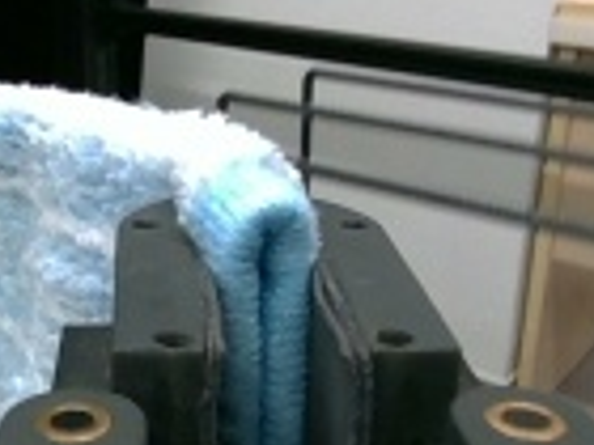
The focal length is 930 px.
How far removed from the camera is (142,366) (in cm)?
7.4

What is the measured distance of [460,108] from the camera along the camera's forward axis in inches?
61.90

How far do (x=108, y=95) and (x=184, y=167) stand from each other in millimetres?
1547

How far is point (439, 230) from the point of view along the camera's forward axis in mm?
1654

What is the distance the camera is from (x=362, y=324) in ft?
0.273

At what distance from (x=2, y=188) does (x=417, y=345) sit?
8.6 centimetres

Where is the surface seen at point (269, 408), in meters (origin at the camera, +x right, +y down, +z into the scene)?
(-0.003, 0.019, 0.093)

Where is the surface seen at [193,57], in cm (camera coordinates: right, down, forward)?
(-21.4, -33.3, 184.5)

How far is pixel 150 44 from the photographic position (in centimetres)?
190.0

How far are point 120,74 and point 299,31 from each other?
17.32 inches

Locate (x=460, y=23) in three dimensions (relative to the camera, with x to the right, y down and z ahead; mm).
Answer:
(249, -314, 1499)

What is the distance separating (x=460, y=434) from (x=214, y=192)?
0.039 meters

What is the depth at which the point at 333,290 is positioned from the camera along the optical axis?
9.1 centimetres

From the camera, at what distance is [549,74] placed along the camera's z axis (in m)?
1.152

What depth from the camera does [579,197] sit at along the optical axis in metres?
1.543

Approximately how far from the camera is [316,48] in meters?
1.332
